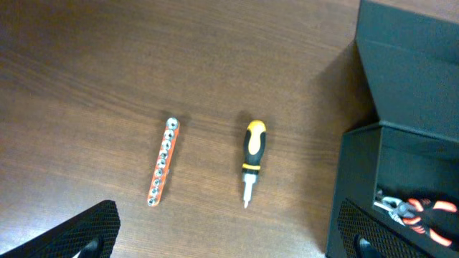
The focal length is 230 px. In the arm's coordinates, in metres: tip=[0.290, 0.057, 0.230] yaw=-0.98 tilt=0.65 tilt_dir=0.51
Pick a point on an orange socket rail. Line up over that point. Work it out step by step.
Orange socket rail: pixel (173, 124)
Spot straight below the gripper: (218, 184)
Offset right in the picture ≈ -0.064 m
Offset up in the picture ≈ 0.082 m
Picture right, in the arm's axes = (cos(yaw), sin(yaw)) = (cos(-0.98), sin(-0.98)) = (0.557, -0.830)
Picture up, in the arm's axes = (-sin(yaw), cos(yaw)) = (0.830, 0.557)
Move = offset right * picture right + offset up * picture up = -0.064 * (0.557, -0.830) + 0.082 * (0.830, 0.557) = (0.032, 0.099) m
Target = tip + move = (0.290, 0.057) + (0.032, 0.099) = (0.322, 0.156) m
Length of the move = sqrt(0.032^2 + 0.099^2) = 0.104 m
Lined up to begin with (within 0.02 m)? 0.104 >= 0.02, so no
